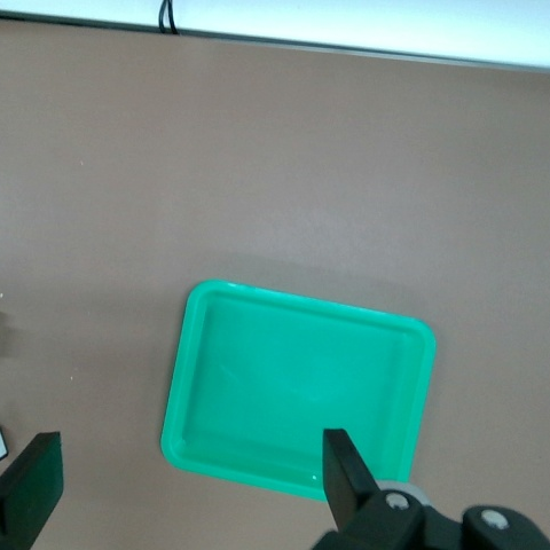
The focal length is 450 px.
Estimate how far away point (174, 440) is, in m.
0.612
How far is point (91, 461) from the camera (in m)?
0.638
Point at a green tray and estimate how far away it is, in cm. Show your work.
Location: (276, 367)
Opposite edges: (175, 371), (420, 419)
Span in pixels = sqrt((420 - 175)**2 + (419 - 371)**2) = 250 px
Physical span ~ 33.2 cm
Distance from the camera = focal length * physical span / span in pixels = 450 * 33.2 / 250 = 59.8 cm
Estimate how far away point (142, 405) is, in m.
0.631
